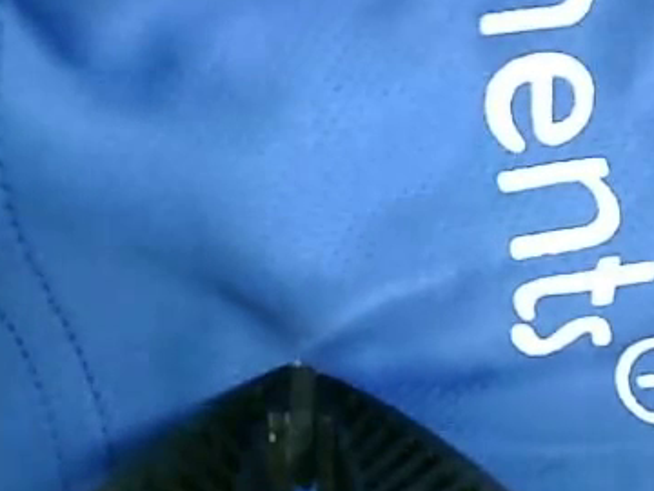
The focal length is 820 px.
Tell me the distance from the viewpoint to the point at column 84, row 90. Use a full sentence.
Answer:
Relative to the camera, the point at column 84, row 90 sits at a depth of 11.1 cm.
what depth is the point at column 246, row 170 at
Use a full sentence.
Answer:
From the lens, the point at column 246, row 170 is about 11.4 cm away.
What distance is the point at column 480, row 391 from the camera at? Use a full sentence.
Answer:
The distance between the lens and the point at column 480, row 391 is 13.1 cm.
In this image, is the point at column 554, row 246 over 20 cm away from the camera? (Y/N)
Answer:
N
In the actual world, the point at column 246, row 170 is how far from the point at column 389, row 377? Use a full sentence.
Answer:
A string stretched from the point at column 246, row 170 to the point at column 389, row 377 would measure 3.9 cm.
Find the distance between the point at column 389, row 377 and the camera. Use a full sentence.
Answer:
Along the camera's viewing axis, the point at column 389, row 377 is 12.7 cm out.
